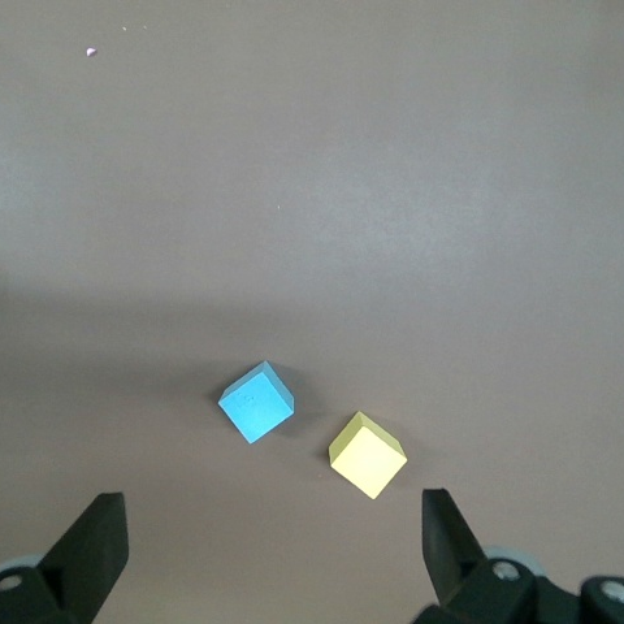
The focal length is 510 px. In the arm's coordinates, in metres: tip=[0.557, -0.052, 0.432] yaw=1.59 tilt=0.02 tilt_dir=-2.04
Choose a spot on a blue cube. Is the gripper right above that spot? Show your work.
Blue cube: pixel (258, 402)
Where the gripper would land: (303, 325)
Gap right in the image ~ -0.048 m
Gap up in the image ~ -0.076 m
Image right, in the arm's axes = (cos(yaw), sin(yaw)) = (cos(1.59), sin(1.59)) = (-0.019, 1.000)
Image up, in the arm's axes = (-sin(yaw), cos(yaw)) = (-1.000, -0.019)
Move = gap right * image right + gap up * image up = -0.048 * (-0.019, 1.000) + (-0.076) * (-1.000, -0.019) = (0.077, -0.047) m
Goal = tip + move = (0.557, -0.052) + (0.077, -0.047) = (0.634, -0.099) m
Length of the move = sqrt(0.077**2 + (-0.047)**2) = 0.090 m
Lined up (within 0.02 m)? 0.090 >= 0.02, so no
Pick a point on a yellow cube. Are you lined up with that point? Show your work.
Yellow cube: pixel (364, 454)
Where the gripper would land: (303, 325)
Gap right in the image ~ 0.067 m
Gap up in the image ~ -0.136 m
Image right, in the arm's axes = (cos(yaw), sin(yaw)) = (cos(1.59), sin(1.59)) = (-0.019, 1.000)
Image up, in the arm's axes = (-sin(yaw), cos(yaw)) = (-1.000, -0.019)
Move = gap right * image right + gap up * image up = 0.067 * (-0.019, 1.000) + (-0.136) * (-1.000, -0.019) = (0.135, 0.070) m
Goal = tip + move = (0.557, -0.052) + (0.135, 0.070) = (0.692, 0.018) m
Length of the move = sqrt(0.135**2 + 0.070**2) = 0.152 m
Lined up (within 0.02 m)? 0.152 >= 0.02, so no
